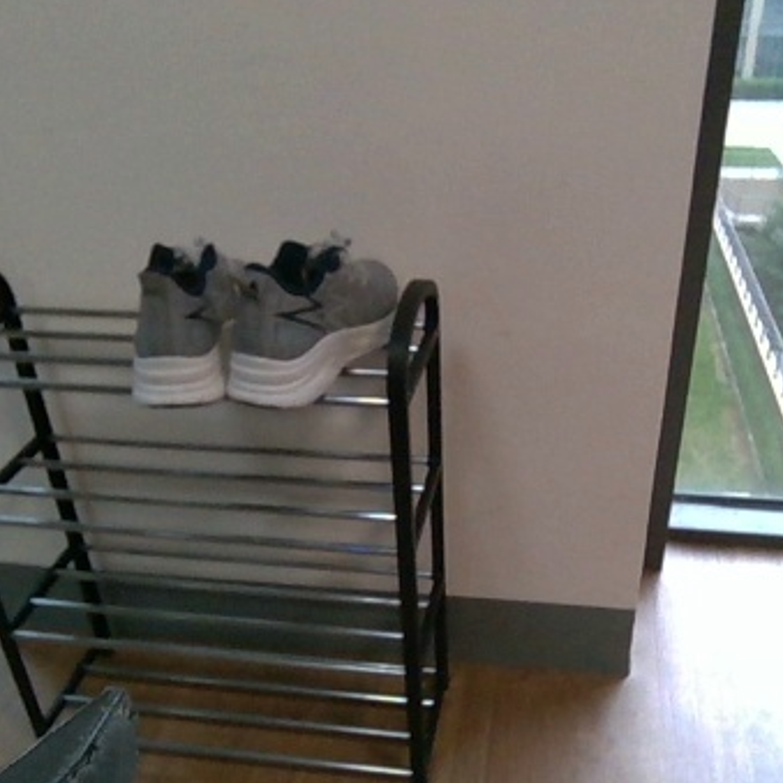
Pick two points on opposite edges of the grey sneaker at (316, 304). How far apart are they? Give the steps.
True span ≈ 13.4 cm
Endpoints: (305, 403), (323, 244)
Span in pixels = sqrt((323 - 305)^2 + (403 - 244)^2) = 160 px
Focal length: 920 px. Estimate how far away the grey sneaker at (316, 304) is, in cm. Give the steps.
Distance from the camera = focal length * true span / span in pixels = 920 * 13.4 / 160 = 77.0 cm
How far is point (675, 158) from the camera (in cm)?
79.0
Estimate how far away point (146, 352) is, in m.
0.77
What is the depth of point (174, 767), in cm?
108.7
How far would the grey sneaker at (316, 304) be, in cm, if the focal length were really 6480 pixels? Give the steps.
Distance from the camera = focal length * true span / span in pixels = 6480 * 13.4 / 160 = 542.7 cm
